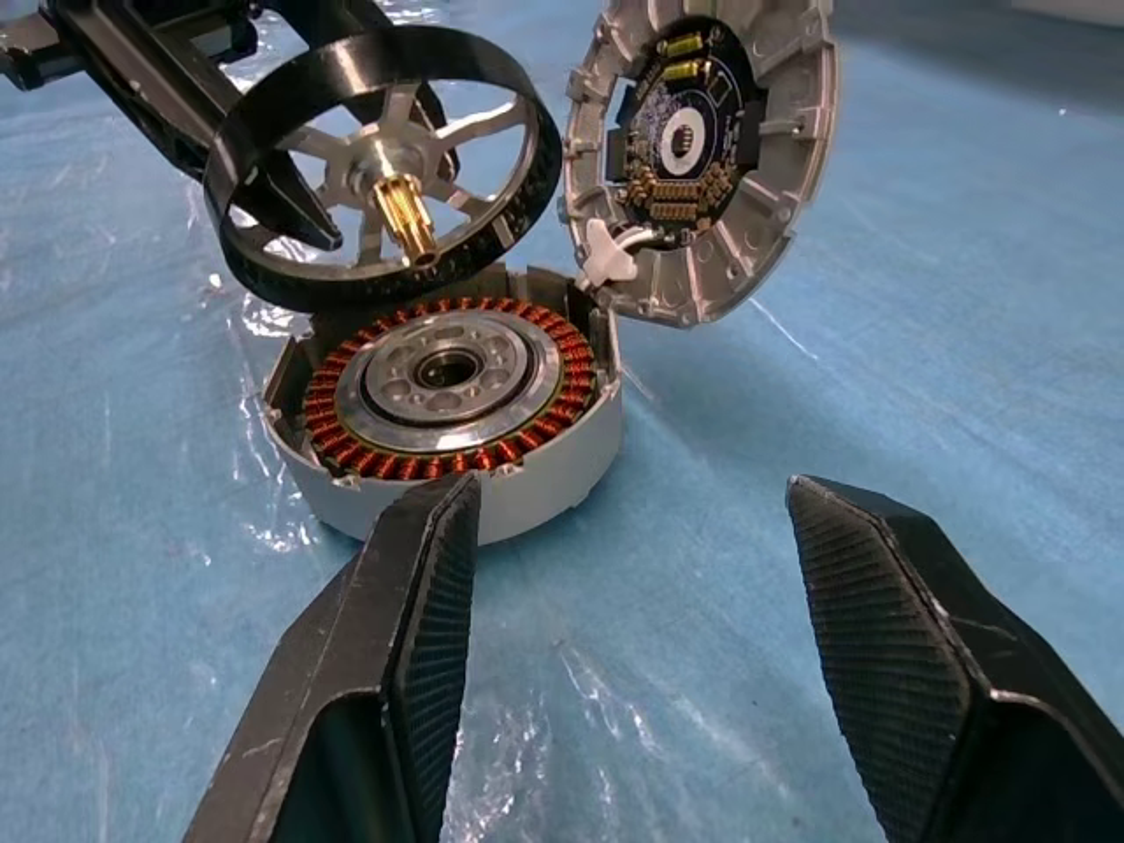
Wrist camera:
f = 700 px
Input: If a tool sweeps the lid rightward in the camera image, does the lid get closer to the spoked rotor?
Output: No.
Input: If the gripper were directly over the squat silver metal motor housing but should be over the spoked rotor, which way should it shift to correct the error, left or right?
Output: Left.
